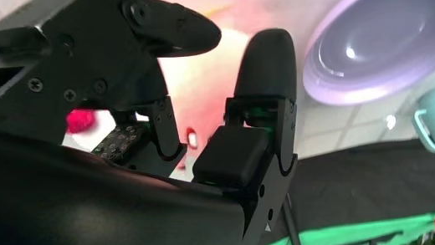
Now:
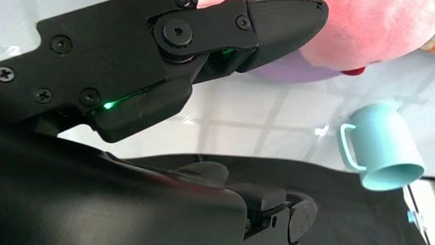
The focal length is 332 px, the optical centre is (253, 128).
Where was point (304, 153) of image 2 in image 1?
[378, 135]
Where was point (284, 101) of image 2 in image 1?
[360, 107]
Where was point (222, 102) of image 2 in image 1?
[310, 122]
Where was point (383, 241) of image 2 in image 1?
out of view
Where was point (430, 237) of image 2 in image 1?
out of view
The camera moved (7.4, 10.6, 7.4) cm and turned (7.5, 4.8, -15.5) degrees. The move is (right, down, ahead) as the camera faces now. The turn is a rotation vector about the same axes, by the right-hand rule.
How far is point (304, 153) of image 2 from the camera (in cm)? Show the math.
Match in image 1: (378, 135)
Lens distortion: small
With the camera's turn undone = (378, 135) rotated by (-7.5, -4.8, 15.5) degrees = (337, 207)
Disparity in y = 207 - 153 = 54 px
Pixels from centre = 207 - 128 = 79 px
Depth = (focal length · move down - pixels from centre · move ahead) / disparity = (332 · 10.6 - 79 · 7.4) / 54 = (3519.2 - 584.6) / 54 = 2934.6 / 54 = 54.3 cm
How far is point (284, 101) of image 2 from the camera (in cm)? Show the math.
Match in image 1: (360, 107)
Lens distortion: small
With the camera's turn undone = (360, 107) rotated by (-7.5, -4.8, 15.5) degrees = (327, 175)
Disparity in y = 175 - 101 = 74 px
Pixels from centre = 175 - 128 = 47 px
Depth = (focal length · move down - pixels from centre · move ahead) / disparity = (332 · 10.6 - 47 · 7.4) / 74 = (3519.2 - 347.8) / 74 = 3171.4 / 74 = 42.9 cm
